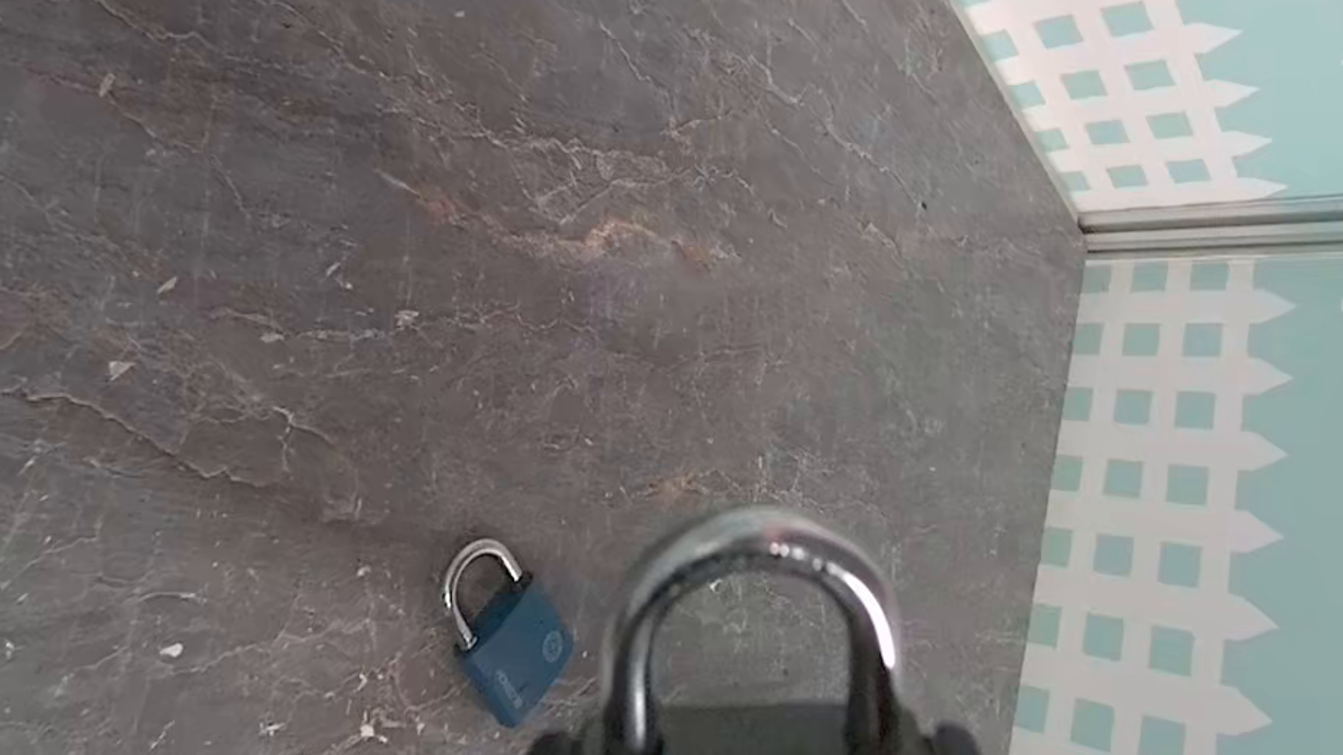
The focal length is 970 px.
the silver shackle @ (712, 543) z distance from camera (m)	0.09
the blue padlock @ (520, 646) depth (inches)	14
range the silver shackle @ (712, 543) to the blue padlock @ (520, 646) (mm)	295
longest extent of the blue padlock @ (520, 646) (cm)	6
